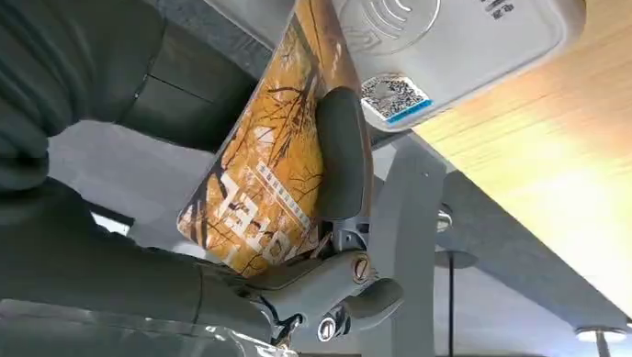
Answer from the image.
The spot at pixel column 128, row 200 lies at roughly 7.6 ft from the camera.
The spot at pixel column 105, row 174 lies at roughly 6.8 ft from the camera.
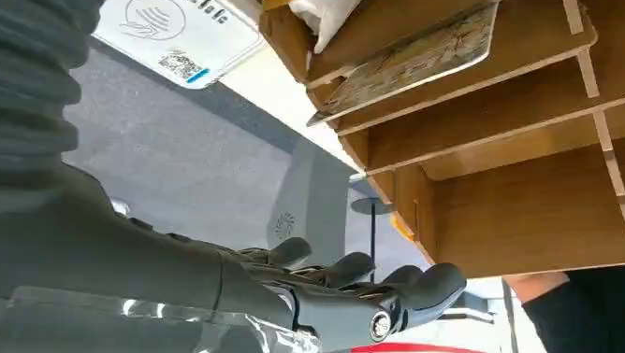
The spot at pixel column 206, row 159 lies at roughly 7.0 ft from the camera.
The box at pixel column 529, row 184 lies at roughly 0.7 ft from the camera.
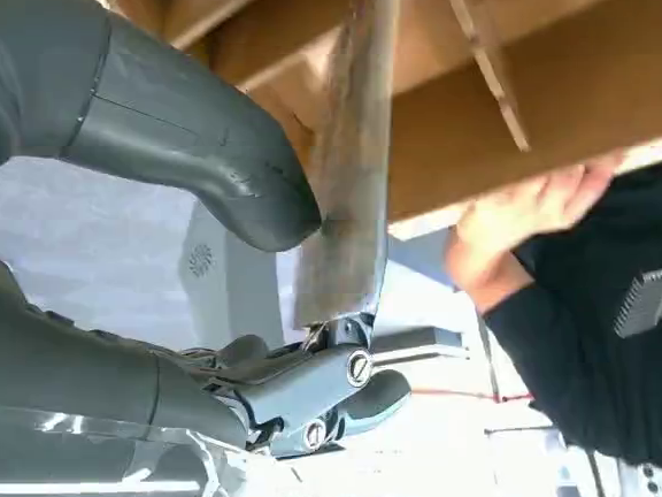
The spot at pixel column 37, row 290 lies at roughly 10.0 ft from the camera.
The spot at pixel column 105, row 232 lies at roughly 7.8 ft from the camera.
